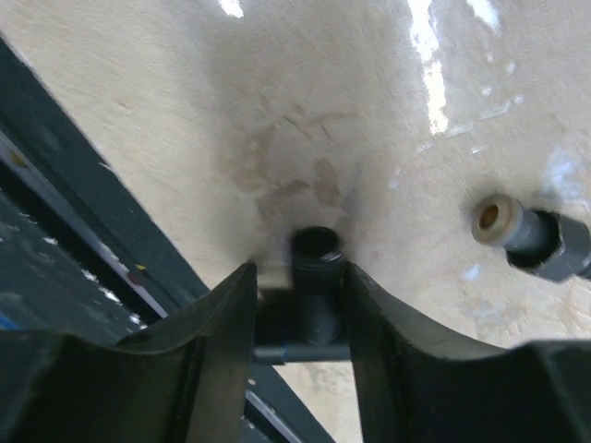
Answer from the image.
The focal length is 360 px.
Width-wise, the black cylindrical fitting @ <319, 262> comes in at 18 mm.
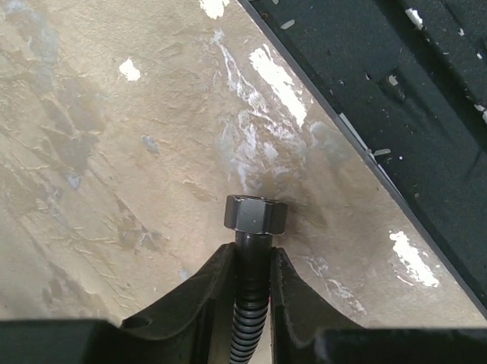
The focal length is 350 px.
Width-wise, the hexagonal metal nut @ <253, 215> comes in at 14 mm.
